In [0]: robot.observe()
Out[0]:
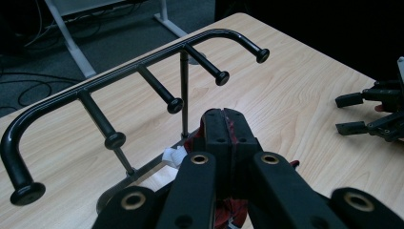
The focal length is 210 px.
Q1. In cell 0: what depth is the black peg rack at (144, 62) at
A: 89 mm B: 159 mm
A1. B

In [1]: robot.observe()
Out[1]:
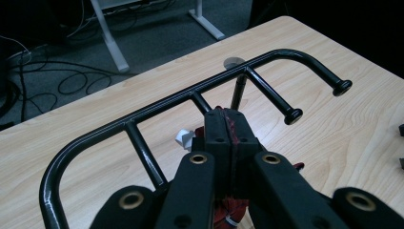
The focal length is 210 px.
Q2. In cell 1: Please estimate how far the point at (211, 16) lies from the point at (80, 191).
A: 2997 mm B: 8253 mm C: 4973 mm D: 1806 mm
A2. D

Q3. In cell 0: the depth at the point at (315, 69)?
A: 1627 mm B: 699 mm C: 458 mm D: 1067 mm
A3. C

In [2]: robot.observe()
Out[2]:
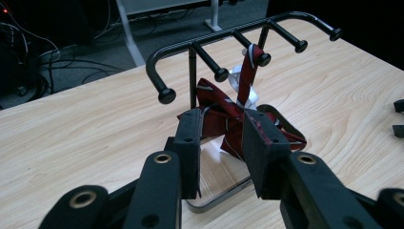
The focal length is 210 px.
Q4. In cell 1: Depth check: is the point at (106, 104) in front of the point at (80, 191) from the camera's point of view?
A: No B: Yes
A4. A

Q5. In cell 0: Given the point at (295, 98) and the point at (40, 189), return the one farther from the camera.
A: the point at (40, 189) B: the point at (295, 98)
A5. B

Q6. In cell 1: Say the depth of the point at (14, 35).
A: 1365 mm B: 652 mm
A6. A

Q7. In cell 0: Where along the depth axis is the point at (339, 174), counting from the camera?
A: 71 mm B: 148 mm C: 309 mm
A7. C

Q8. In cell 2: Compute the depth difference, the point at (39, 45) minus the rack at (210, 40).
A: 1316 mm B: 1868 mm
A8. A

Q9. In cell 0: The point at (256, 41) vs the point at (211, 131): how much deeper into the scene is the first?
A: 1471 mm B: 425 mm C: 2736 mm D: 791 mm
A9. B

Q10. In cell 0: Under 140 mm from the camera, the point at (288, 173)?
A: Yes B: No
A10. A

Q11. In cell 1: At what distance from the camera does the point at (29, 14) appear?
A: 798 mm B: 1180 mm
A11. B

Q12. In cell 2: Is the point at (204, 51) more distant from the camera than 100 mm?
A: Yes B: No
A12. A

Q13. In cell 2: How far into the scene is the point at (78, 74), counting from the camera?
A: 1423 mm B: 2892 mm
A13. A

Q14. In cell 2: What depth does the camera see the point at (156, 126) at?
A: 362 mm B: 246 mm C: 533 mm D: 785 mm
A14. A

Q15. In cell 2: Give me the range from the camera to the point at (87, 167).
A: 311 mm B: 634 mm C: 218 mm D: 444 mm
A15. A

